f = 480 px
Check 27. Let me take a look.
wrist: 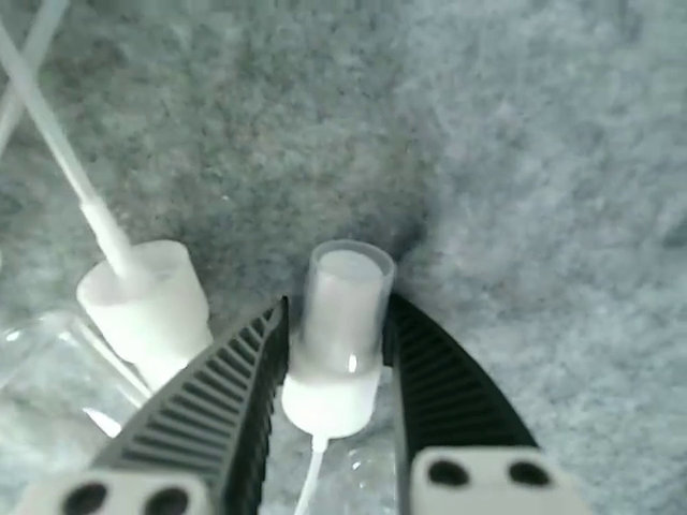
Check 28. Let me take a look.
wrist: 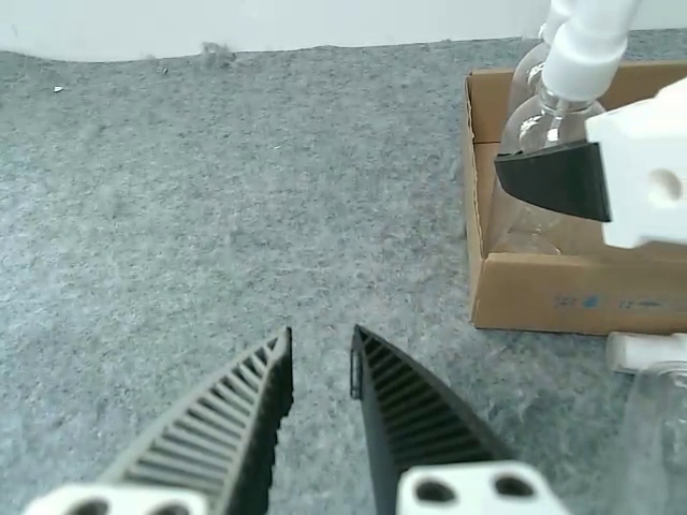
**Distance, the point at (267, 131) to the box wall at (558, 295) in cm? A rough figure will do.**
25 cm

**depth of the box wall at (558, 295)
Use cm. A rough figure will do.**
21 cm

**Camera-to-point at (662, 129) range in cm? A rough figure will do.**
10 cm

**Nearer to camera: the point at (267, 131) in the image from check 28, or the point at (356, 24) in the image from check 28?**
the point at (267, 131) in the image from check 28

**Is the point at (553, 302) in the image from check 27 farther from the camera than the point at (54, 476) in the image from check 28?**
no

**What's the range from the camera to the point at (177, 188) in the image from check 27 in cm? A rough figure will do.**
11 cm

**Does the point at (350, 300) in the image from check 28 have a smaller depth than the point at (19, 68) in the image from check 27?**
no

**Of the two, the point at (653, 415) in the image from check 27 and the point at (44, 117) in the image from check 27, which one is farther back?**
the point at (653, 415) in the image from check 27

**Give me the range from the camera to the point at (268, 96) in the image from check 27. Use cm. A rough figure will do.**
10 cm

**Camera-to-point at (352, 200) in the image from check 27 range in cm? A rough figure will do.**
11 cm

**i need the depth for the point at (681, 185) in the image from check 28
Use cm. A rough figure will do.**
11 cm

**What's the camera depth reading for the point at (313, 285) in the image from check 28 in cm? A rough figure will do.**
27 cm

